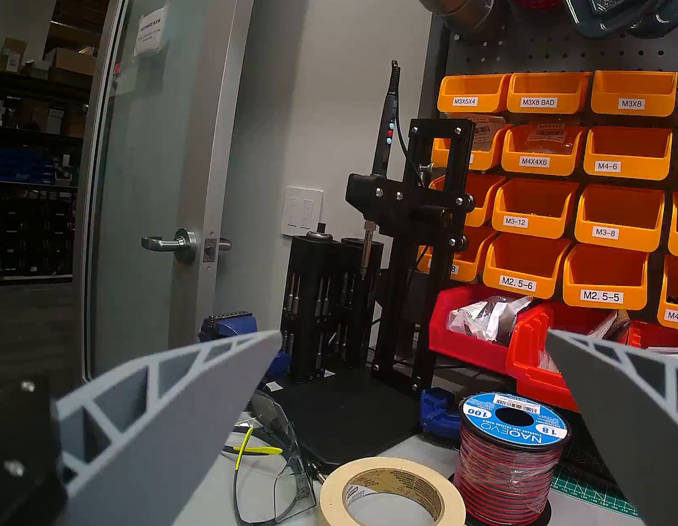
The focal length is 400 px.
Say which is nearer to the lens: the point at (x=329, y=54) or the point at (x=213, y=520).
The point at (x=213, y=520)
Work out how far the point at (x=203, y=62) is from the point at (x=65, y=115). In centimeters, please.
343.9cm
Estimate the distance from the camera to the point at (x=462, y=386). In centimeters, please.
53.7cm
How far from the camera would you say the point at (x=213, y=27) is? In centimeters, please.
94.1cm
Give me the range from the camera to the point at (x=65, y=115). In centimeters, please.
350.5cm
